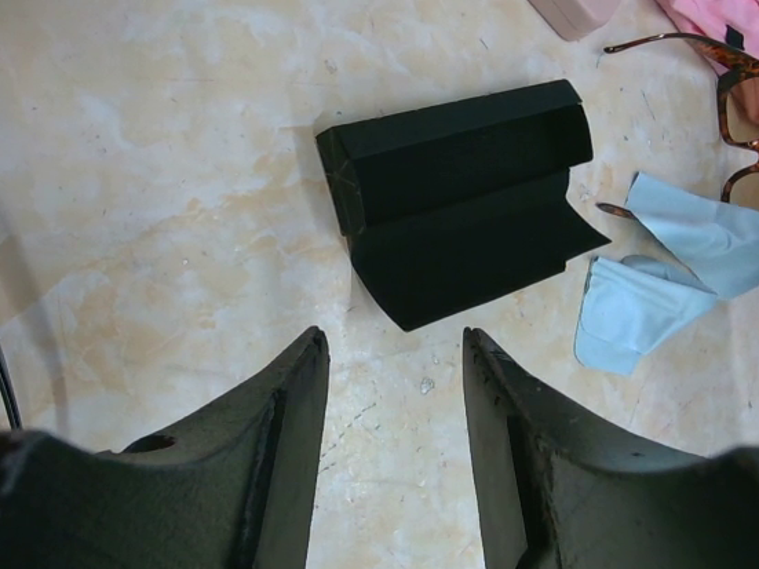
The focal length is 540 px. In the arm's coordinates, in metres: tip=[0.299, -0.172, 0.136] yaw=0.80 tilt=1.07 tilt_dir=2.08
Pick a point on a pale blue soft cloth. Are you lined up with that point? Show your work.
Pale blue soft cloth: at (641, 299)
Where the gripper would land, going straight down: (279, 342)
Gap right in the picture ~ 0.242 m
Gap up in the picture ~ 0.029 m
Picture right, in the arm's axes = (cos(yaw), sin(yaw)) = (cos(0.80), sin(0.80)) = (0.697, 0.717)
Picture up, in the arm's axes = (-sin(yaw), cos(yaw)) = (-0.717, 0.697)
Move = gap right * picture right + gap up * picture up = 0.242 * (0.697, 0.717) + 0.029 * (-0.717, 0.697) = (0.148, 0.194) m
Goal = tip + move = (0.299, -0.172) + (0.148, 0.194) = (0.447, 0.022) m
Distance to move = sqrt(0.148**2 + 0.194**2) = 0.244 m
Lined up (within 0.02 m)? 0.244 >= 0.02, so no
